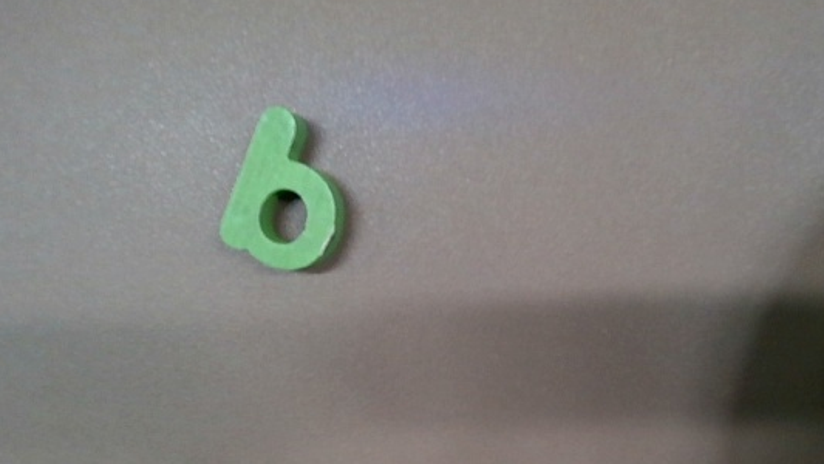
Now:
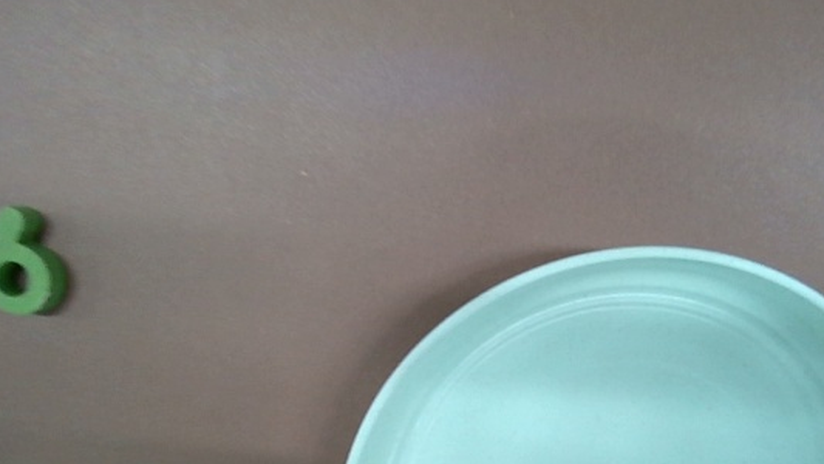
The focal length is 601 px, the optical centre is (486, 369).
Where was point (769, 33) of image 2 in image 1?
out of view
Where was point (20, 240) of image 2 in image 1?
[292, 155]
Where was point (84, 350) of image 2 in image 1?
[375, 315]
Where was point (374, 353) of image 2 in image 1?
[810, 248]
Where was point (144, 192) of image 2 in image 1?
[452, 59]
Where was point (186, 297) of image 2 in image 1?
[520, 209]
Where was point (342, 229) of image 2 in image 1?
[753, 60]
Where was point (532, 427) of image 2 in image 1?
out of view
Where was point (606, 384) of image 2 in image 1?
out of view
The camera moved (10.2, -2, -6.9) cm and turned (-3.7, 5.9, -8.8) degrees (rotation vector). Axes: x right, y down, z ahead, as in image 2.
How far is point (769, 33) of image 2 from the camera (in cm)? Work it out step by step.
Match in image 1: out of view, so can't triangulate
Depth ≈ 18.6 cm
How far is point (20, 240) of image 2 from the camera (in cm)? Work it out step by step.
Match in image 1: (292, 155)
Lens distortion: small
With the camera's turn undone = (292, 155) rotated by (3.7, -5.9, 8.8) degrees = (256, 67)
Shift in x = 256 − 20 = 236 px
Pixels from centre = 256 − 486 = -230 px
Depth = (focal length × move right − pixels from centre × move ahead) / shift = (601 × 10.2 − (-230) × (-6.9)) / 236 = (6130.2 − 1587) / 236 = 4543.2 / 236 = 19.3 cm
